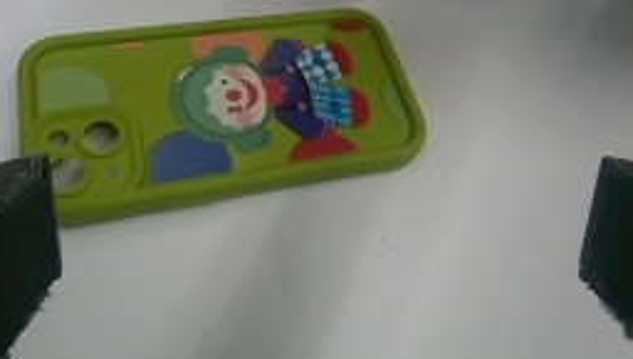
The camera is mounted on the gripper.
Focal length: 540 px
**Question:** Which sits closer to the camera, the surface at (16, 308) or the surface at (90, 238), in this frame?
**Answer:** surface at (16, 308)

**Question:** Work out how far the surface at (6, 288) is from the surface at (16, 308). In cm, please.
**Answer:** 0.4

**Question:** please estimate depth for the surface at (475, 53)
In cm, please.
**Answer:** 25.8

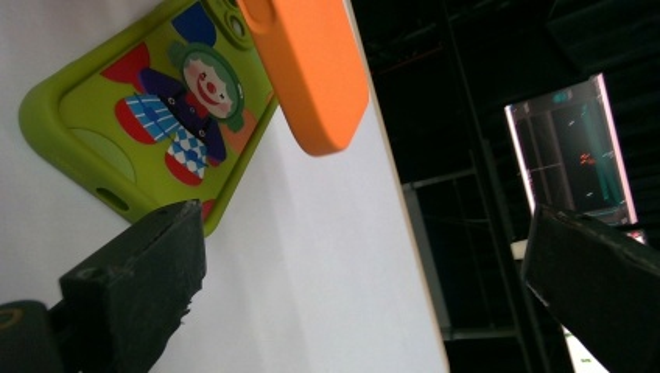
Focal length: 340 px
**Question:** Which sits closer to the camera, the surface at (430, 78) or the surface at (615, 182), in this frame?
**Answer:** surface at (615, 182)

**Question:** Work out how far the surface at (187, 151) is from the surface at (615, 182). In cm, please.
**Answer:** 151.6

**Question:** please estimate depth for the surface at (187, 151)
In cm, please.
**Answer:** 14.2

